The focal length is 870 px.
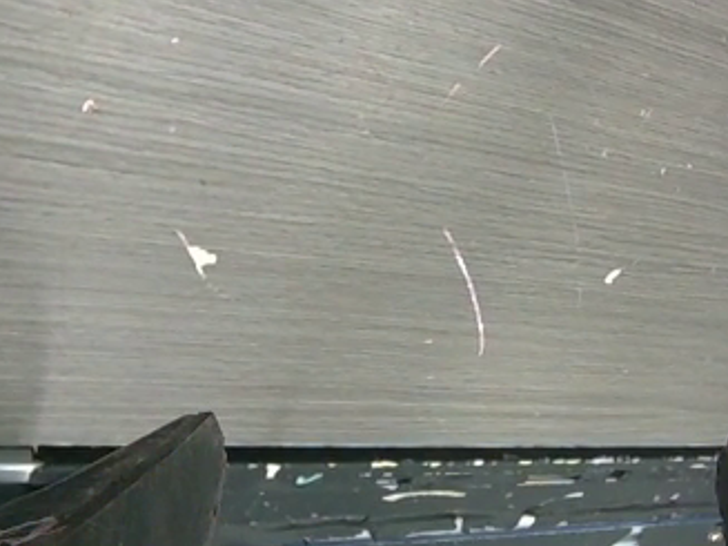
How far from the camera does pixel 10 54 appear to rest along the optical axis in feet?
0.90

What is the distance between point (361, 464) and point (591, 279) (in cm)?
14.5

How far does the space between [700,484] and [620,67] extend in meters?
0.33

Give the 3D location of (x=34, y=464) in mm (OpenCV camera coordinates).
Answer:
(-133, 79, 370)

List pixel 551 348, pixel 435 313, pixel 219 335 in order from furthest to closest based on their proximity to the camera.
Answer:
pixel 551 348 → pixel 435 313 → pixel 219 335

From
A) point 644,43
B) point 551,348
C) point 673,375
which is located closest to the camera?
point 644,43

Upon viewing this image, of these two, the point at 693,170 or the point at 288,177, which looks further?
the point at 693,170

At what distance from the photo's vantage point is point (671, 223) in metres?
0.39

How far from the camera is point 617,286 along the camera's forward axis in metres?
0.41

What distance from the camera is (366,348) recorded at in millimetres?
385

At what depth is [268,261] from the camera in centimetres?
34.3

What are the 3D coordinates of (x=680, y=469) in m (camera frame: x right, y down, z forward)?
(0.201, 0.124, 0.528)

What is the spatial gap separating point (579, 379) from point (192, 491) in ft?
1.11

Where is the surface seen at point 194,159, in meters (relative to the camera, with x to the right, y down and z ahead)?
(-0.056, -0.038, 0.309)

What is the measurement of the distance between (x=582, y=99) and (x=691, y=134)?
0.06 metres

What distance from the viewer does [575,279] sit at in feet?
1.30

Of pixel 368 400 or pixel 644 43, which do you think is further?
pixel 368 400

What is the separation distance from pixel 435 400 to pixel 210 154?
0.17 metres

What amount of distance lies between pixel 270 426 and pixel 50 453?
9.0cm

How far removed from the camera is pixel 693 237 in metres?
0.40

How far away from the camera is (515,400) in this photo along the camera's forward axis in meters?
0.44

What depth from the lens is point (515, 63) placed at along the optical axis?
0.32 metres
